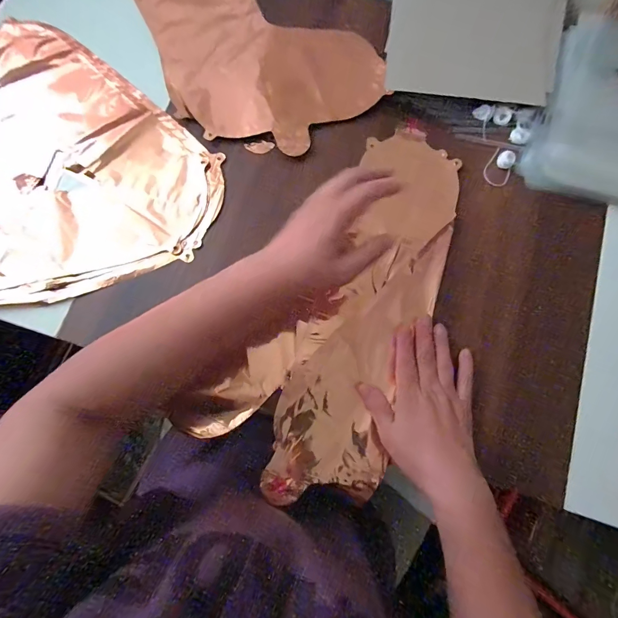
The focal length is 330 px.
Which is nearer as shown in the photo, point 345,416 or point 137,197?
point 345,416

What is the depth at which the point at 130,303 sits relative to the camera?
373 millimetres

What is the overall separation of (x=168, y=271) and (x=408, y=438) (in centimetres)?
31.2

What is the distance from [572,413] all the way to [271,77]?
522 mm

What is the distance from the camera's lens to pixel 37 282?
1.209 feet

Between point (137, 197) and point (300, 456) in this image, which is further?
point (137, 197)

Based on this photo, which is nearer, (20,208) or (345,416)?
(345,416)

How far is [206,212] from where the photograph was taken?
393 mm

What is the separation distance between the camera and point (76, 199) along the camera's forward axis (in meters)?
0.388

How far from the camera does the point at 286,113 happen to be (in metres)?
0.415

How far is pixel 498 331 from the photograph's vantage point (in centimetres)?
36.4

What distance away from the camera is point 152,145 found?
40.8cm

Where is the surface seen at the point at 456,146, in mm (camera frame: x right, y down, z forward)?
(183, -202, 412)

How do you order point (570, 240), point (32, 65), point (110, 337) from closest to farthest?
point (110, 337) → point (570, 240) → point (32, 65)

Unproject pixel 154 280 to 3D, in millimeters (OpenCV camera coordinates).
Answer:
(-177, -32, 379)

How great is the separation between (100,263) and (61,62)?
28.8cm

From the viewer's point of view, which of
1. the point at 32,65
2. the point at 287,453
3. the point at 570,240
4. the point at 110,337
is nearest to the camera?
the point at 110,337

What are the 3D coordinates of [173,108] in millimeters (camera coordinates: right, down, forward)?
(-171, -254, 419)

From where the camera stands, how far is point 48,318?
35.8 centimetres

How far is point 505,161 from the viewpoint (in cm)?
40.0

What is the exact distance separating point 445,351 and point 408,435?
95 mm

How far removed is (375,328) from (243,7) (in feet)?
1.557

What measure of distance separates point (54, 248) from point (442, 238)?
1.451 ft
